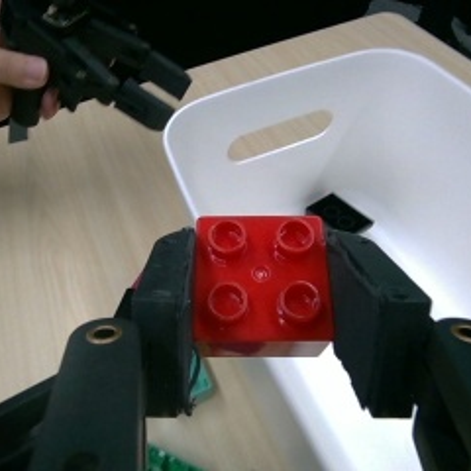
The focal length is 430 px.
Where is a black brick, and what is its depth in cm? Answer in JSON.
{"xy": [336, 212], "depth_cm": 35.2}
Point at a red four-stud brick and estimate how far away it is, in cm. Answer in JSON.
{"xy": [260, 285], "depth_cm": 10.5}
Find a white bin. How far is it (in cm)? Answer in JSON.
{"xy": [436, 177], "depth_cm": 29.4}
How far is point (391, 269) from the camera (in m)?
0.083
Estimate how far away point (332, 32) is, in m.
0.575
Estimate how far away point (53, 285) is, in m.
0.360
